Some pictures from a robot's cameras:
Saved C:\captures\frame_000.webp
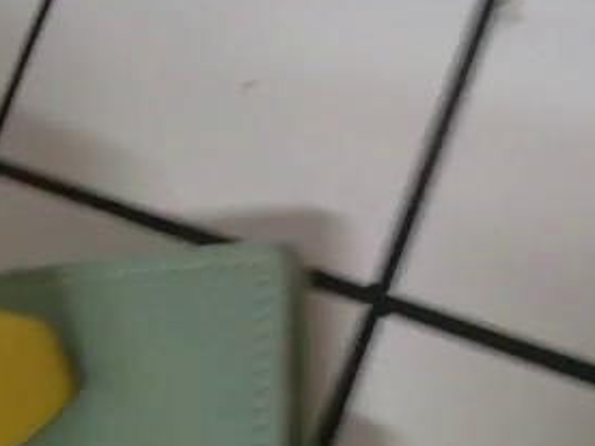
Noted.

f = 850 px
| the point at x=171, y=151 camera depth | 17.3 centimetres |
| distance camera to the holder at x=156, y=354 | 14.6 centimetres |
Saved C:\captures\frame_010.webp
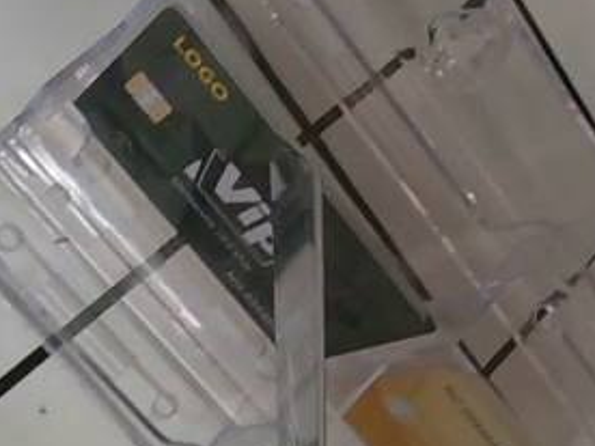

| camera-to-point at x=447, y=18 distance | 29.1 centimetres |
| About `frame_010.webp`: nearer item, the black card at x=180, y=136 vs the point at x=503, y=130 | The black card at x=180, y=136 |
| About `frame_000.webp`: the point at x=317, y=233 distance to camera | 15.6 centimetres |
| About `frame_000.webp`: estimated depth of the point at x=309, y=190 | 15.9 centimetres |
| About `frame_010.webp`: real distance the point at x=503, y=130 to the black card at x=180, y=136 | 14.5 centimetres |
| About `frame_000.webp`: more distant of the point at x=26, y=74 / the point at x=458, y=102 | The point at x=26, y=74 |
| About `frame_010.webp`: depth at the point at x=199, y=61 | 17.3 centimetres |
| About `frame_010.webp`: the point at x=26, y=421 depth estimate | 21.7 centimetres |
